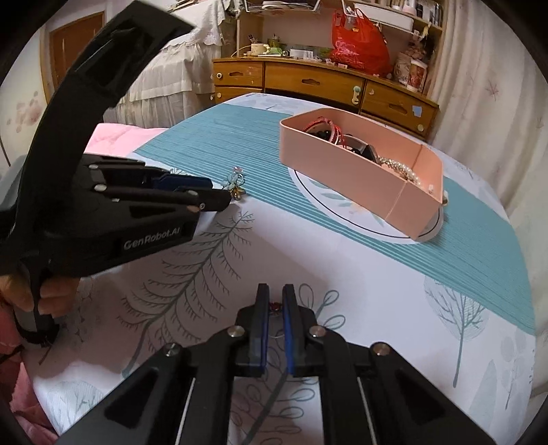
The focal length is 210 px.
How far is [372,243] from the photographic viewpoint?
0.527ft

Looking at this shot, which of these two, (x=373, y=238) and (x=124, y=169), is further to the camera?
(x=373, y=238)

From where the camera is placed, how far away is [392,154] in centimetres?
24.1

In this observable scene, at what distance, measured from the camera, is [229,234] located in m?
0.161

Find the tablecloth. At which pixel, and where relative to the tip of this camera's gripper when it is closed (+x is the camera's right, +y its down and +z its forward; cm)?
(360, 274), offset (6.1, -0.8, 1.3)

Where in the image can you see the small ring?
(275, 307)

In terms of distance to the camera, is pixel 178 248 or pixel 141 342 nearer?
pixel 141 342

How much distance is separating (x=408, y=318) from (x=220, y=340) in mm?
128

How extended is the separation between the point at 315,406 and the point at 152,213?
0.135 m

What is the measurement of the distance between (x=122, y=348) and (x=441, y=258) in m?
0.272

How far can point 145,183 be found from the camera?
136 millimetres

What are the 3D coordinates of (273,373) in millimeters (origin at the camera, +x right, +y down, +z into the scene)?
(-1, 78, 100)

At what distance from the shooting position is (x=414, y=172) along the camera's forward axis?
0.231 m

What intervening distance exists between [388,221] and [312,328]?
145 mm

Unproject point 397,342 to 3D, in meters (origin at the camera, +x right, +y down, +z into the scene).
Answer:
(0.082, 0.071, 0.110)

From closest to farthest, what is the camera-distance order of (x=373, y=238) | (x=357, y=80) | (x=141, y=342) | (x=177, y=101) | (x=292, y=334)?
(x=292, y=334) < (x=141, y=342) < (x=373, y=238) < (x=357, y=80) < (x=177, y=101)

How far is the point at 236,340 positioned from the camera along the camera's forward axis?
0.225 feet

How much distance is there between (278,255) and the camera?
151 mm

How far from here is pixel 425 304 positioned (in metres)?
0.126
